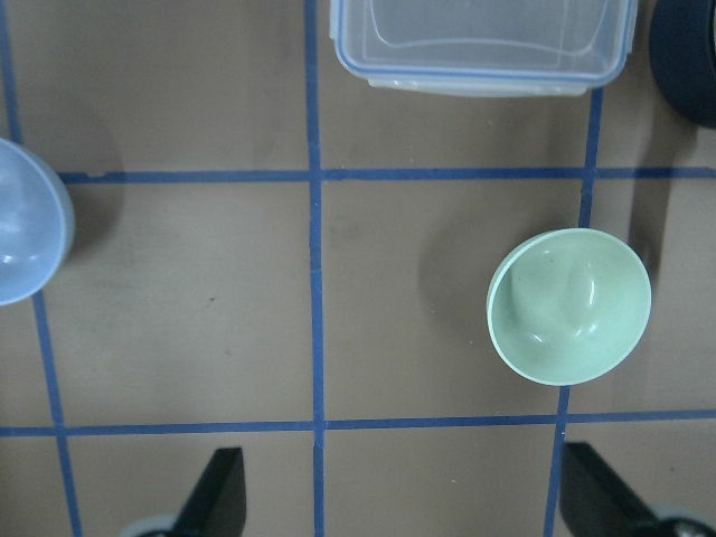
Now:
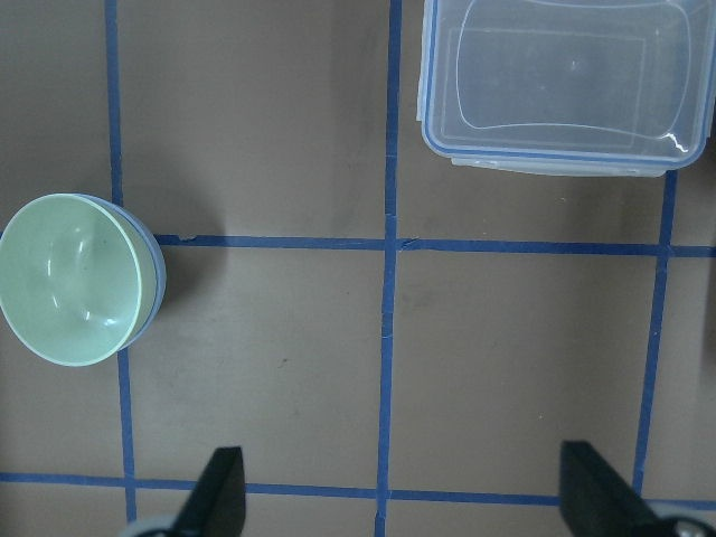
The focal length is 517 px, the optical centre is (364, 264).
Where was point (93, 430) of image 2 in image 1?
[15, 380]
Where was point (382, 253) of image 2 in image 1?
[306, 185]
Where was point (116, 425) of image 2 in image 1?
[40, 375]
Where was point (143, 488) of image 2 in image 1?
[75, 435]
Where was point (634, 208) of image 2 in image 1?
[560, 131]
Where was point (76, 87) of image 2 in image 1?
out of view
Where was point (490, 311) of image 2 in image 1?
[419, 241]
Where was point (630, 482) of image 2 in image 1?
[556, 400]
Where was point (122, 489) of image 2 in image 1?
[53, 438]
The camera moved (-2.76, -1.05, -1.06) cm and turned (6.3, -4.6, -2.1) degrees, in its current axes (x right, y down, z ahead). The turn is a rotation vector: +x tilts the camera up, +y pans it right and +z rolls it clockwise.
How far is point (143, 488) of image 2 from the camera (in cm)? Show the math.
Match in image 1: (75, 435)
Lens distortion: small
With the camera's turn undone = (75, 435) rotated by (-6.3, 4.6, 2.1) degrees = (110, 482)
Shift in x = 110 - 143 = -33 px
Pixels from centre = 110 - 364 = -254 px
Depth = (focal length × move right - pixels from centre × move ahead) / shift = (517 × (-2.76) - (-254) × (-1.06)) / (-33) = (-1426.92 - 269.24) / (-33) = -1696.16 / (-33) = 51.4 cm
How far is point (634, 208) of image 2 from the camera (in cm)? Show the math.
Match in image 1: (560, 131)
Lens distortion: small
With the camera's turn undone = (560, 131) rotated by (-6.3, 4.6, 2.1) degrees = (608, 195)
Shift in x = 608 - 634 = -26 px
Pixels from centre = 608 - 364 = 244 px
Depth = (focal length × move right - pixels from centre × move ahead) / shift = (517 × (-2.76) - 244 × (-1.06)) / (-26) = (-1426.92 - (-258.64)) / (-26) = -1168.28 / (-26) = 44.9 cm
